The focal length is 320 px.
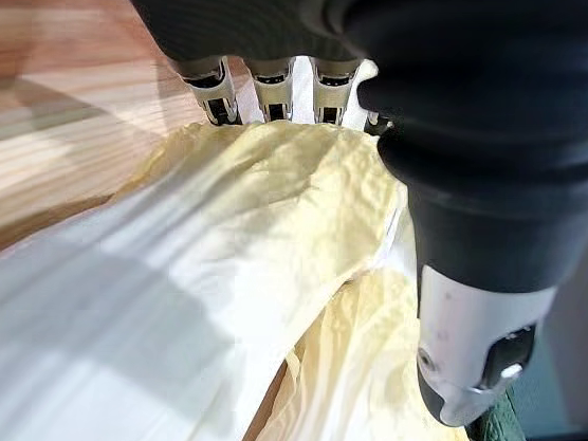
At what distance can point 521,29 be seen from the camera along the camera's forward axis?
0.138 feet

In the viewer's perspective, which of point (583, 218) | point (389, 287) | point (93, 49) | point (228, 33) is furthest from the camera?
point (389, 287)

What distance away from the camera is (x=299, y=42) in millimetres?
81

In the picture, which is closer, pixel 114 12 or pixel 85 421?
pixel 85 421

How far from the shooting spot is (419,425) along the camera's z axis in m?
0.143

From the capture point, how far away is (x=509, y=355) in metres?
0.074

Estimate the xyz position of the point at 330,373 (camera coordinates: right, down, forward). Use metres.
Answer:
(0.019, 0.079, 0.160)

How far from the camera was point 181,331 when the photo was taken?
10.6cm

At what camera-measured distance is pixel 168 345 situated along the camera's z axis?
4.06 inches

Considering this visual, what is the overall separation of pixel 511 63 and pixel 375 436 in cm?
14.9

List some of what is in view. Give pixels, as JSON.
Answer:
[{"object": "pale yellow-and-white napa cabbage", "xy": [240, 247]}]

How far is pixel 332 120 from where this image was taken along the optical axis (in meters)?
0.152

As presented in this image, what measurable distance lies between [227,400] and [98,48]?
15.0 centimetres

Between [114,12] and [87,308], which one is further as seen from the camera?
[114,12]

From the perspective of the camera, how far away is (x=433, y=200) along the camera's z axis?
6.2 centimetres

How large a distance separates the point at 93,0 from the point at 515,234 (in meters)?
0.174

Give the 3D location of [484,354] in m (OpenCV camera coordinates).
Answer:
(0.048, 0.033, 0.076)

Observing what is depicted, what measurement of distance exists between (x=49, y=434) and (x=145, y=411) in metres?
0.023
